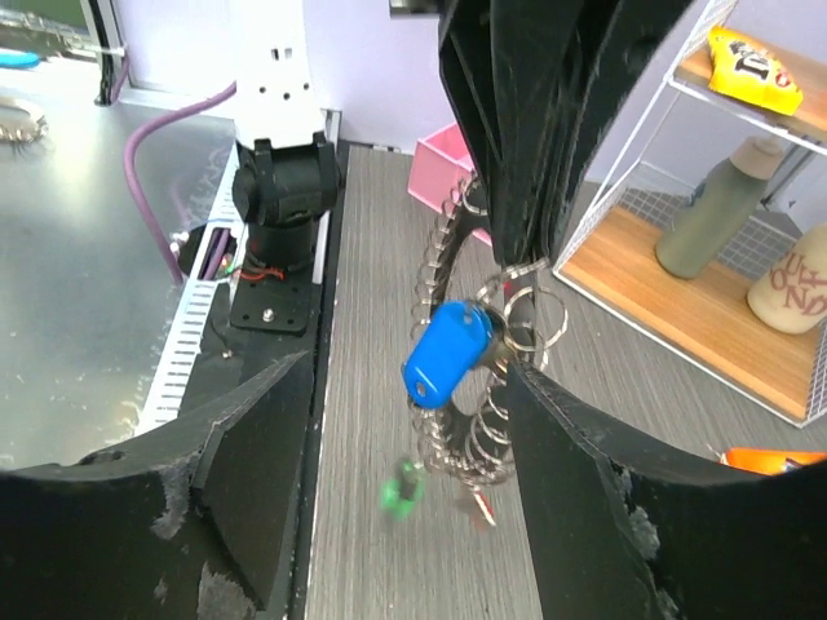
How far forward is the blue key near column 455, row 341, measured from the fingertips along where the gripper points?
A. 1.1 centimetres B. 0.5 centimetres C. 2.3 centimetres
C.
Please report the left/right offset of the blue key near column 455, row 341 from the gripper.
Right 1.7 centimetres
